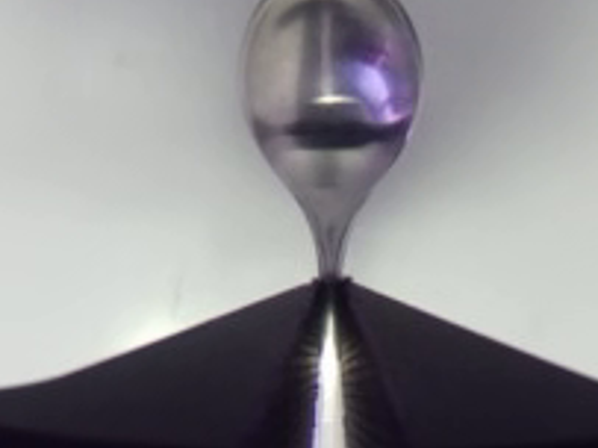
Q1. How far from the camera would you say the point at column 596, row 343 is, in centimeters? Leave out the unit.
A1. 14.6

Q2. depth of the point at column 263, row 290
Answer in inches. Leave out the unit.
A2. 5.6

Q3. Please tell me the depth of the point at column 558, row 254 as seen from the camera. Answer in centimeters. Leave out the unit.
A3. 14.0

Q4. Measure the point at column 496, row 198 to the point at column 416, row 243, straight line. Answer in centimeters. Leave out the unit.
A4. 1.9

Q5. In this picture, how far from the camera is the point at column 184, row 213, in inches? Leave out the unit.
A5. 5.5

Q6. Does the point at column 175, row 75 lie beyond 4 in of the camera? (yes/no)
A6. Yes

